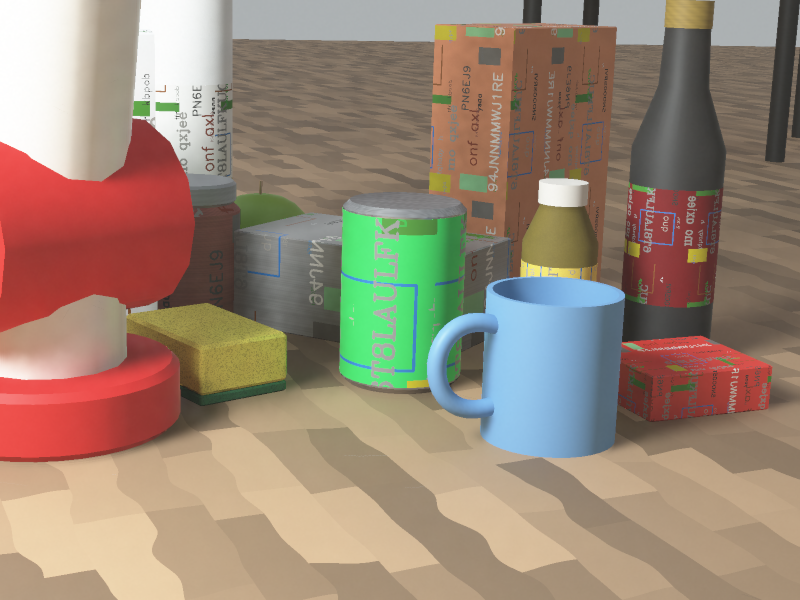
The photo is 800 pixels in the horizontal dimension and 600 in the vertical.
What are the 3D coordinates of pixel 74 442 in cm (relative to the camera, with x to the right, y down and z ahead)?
(-16.0, 7.0, 66.0)

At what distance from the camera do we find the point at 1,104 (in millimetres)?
641

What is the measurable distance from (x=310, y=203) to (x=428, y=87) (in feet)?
5.785

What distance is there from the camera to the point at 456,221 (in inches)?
30.58

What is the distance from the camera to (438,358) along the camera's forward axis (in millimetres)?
682

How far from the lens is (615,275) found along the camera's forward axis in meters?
1.138

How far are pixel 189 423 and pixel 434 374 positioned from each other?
141mm

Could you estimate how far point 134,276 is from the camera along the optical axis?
2.262ft

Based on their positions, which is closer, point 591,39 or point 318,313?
point 318,313

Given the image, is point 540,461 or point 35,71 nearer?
point 35,71

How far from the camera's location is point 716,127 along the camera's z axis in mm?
843

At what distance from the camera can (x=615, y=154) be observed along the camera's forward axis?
198.2cm

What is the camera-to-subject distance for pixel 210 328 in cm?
78.5

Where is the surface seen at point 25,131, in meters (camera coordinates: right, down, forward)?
(-0.180, -0.081, 0.642)

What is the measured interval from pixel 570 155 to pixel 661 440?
348mm

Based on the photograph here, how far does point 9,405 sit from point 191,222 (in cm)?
13.3

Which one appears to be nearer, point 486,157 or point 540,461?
point 540,461
